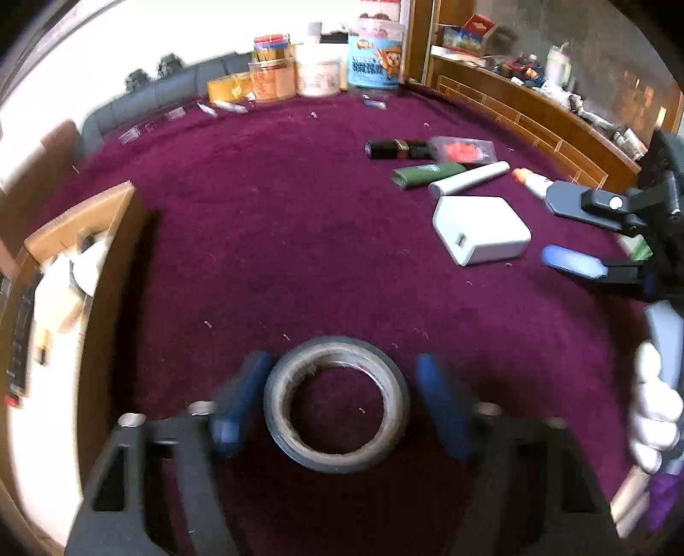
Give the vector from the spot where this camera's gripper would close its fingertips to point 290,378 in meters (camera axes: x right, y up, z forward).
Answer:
(-0.022, -0.003, -0.023)

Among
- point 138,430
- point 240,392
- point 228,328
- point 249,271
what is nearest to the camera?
point 138,430

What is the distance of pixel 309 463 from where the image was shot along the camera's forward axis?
0.086 metres

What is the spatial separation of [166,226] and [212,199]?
4.6cm

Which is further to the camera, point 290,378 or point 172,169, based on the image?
point 172,169

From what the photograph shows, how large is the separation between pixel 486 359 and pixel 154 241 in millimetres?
246

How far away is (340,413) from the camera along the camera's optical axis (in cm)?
10.9

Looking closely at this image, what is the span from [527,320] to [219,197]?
25.3 centimetres

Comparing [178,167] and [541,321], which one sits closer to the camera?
[541,321]

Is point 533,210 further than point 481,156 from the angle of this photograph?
No

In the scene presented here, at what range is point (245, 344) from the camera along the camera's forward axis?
0.126 meters

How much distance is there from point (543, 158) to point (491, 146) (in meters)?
0.127

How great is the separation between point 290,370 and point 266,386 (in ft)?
0.043

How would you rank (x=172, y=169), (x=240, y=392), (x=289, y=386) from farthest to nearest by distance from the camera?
(x=172, y=169) > (x=289, y=386) > (x=240, y=392)

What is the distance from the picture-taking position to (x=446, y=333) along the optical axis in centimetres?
13.4

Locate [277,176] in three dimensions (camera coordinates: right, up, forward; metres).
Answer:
(-0.059, 0.102, 0.215)

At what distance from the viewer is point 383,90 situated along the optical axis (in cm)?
36.6

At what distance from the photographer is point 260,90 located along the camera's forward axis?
1.129 ft

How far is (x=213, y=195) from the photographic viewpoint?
0.199 m

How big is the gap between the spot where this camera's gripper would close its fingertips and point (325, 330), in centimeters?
1.6

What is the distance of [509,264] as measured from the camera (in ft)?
0.542

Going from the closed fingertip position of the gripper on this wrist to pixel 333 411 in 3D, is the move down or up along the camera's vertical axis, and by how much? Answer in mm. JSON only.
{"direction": "down", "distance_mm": 20}

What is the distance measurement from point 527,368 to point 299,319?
0.135 metres

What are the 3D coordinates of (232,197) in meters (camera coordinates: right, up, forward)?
(-0.092, 0.077, 0.196)

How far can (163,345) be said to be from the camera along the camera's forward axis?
0.398ft

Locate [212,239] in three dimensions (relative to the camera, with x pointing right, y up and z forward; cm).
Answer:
(-9.3, 3.6, 16.9)

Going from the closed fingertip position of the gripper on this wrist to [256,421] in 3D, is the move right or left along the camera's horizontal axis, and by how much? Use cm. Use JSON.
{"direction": "left", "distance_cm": 3.9}
